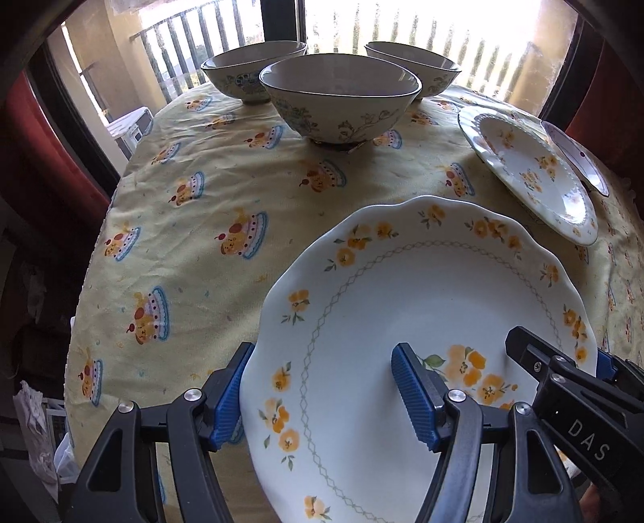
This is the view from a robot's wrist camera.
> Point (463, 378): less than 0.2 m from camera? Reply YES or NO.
YES.
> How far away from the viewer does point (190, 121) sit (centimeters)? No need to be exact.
22 cm.
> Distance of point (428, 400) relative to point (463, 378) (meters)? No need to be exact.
0.06 m.
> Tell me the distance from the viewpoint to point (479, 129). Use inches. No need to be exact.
7 in.
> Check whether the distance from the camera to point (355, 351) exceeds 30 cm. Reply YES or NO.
NO.
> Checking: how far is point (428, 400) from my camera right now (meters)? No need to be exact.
0.07 m.
